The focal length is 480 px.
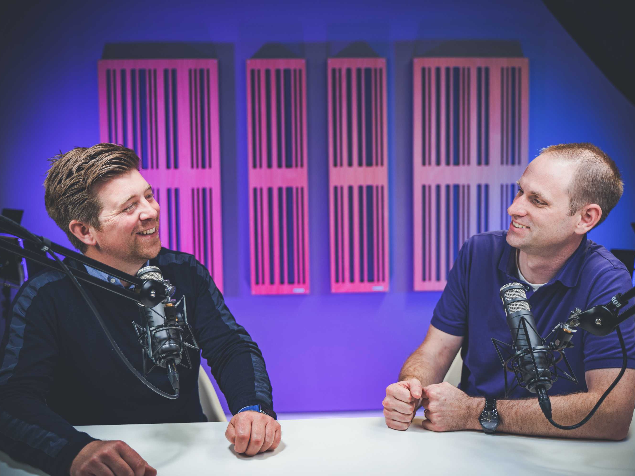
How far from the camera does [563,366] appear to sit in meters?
1.46

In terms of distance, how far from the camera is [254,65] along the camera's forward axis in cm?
302

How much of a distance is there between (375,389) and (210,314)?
191 centimetres

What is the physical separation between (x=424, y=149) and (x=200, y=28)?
5.26ft

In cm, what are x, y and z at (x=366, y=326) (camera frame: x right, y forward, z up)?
(33, 321, -59)

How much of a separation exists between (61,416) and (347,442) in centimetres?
93

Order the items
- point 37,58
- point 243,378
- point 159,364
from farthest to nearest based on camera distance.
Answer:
point 37,58, point 243,378, point 159,364

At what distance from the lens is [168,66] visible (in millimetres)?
3010

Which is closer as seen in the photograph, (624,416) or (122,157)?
(624,416)

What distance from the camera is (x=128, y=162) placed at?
1.57 meters

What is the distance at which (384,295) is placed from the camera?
3209 mm

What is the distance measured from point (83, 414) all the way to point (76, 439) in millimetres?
453

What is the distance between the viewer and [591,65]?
3.15 metres

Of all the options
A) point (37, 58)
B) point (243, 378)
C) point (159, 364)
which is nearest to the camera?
point (159, 364)

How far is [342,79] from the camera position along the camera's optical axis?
9.96 feet

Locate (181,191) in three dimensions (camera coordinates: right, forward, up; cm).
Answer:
(-86, 307, 29)

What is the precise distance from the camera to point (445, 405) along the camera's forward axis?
1251 mm

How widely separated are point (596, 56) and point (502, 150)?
40.2 inches

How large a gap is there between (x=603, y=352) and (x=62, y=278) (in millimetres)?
1575

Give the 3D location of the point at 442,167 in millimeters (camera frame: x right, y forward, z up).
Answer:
(803, 3095, 451)

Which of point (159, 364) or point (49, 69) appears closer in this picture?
point (159, 364)

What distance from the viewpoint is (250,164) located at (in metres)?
3.07

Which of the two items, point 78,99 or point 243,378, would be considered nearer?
point 243,378
